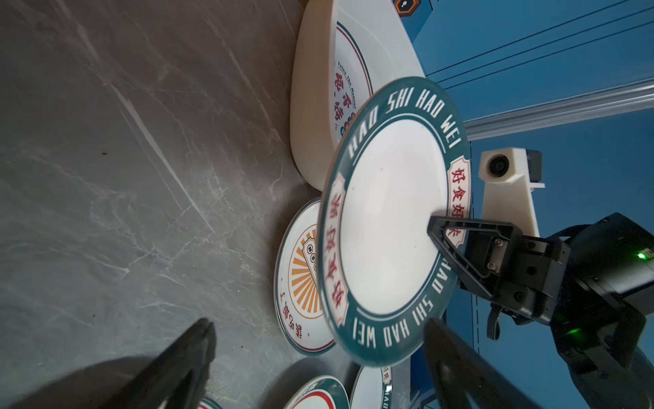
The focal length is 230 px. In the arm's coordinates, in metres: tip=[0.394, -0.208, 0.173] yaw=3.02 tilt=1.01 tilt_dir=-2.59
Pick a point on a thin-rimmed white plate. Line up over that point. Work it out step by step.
Thin-rimmed white plate: at (323, 394)
Where the gripper would land: (166, 278)
Error right in the image: about 0.203 m
Error up in the image: about -0.186 m
Image right, in the arm's axes = (cos(yaw), sin(yaw)) = (cos(3.02), sin(3.02)) = (-0.993, 0.121)
Image up, in the arm's axes = (-sin(yaw), cos(yaw)) = (-0.121, -0.993)
Move = error right * image right + error up * image up = 0.203 * (-0.993, 0.121) + (-0.186) * (-0.121, -0.993) = (-0.179, 0.209) m
New position = tip + move = (0.394, -0.208) + (-0.179, 0.209) = (0.215, 0.001) m
Distance to move = sqrt((-0.179)^2 + 0.209^2) = 0.275 m
Lined up to begin with (within 0.02 m)? 0.275 >= 0.02, so no
